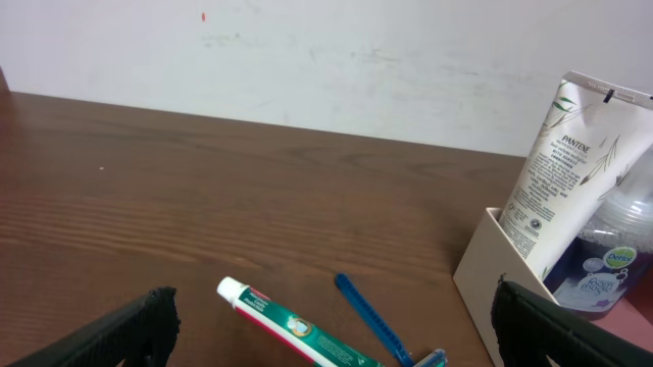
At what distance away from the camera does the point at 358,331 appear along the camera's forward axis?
0.910ft

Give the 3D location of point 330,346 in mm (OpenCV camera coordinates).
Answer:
(1, 122, 249)

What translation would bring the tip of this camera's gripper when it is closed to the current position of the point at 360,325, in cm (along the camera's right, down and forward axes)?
(2.8, 8.7, 18.7)

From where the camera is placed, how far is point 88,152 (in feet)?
1.502

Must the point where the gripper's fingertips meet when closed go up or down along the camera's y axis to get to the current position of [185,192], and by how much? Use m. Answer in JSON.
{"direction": "up", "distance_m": 0.024}

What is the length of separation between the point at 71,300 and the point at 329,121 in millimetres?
452

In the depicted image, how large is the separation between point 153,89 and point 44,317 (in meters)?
0.437

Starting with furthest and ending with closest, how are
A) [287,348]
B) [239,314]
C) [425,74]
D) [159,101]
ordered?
[159,101] → [425,74] → [239,314] → [287,348]

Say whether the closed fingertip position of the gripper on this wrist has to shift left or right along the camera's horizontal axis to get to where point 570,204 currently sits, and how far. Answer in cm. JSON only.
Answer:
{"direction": "right", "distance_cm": 16.7}

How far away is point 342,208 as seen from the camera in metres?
0.421

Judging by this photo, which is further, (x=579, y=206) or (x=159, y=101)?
(x=159, y=101)

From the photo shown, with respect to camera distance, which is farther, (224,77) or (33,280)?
(224,77)

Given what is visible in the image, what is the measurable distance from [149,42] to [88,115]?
0.530 feet

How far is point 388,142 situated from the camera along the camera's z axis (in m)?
0.611

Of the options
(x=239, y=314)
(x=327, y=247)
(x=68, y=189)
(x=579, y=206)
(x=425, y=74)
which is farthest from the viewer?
(x=425, y=74)

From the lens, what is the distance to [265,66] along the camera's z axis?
0.558 meters

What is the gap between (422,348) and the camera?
271 mm

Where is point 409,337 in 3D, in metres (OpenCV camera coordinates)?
(0.068, 0.129, 0.278)

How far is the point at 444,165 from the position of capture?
562 mm

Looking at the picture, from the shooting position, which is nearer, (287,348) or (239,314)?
(287,348)

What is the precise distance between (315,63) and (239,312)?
422 mm

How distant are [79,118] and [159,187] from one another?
264 mm

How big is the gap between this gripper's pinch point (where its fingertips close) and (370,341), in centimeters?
20.3

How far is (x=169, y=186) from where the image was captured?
0.416 m

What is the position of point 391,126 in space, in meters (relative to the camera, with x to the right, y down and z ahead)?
(0.115, -0.107, 0.612)

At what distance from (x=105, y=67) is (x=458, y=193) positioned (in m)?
0.620

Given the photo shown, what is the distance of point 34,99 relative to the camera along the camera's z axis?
57.7 cm
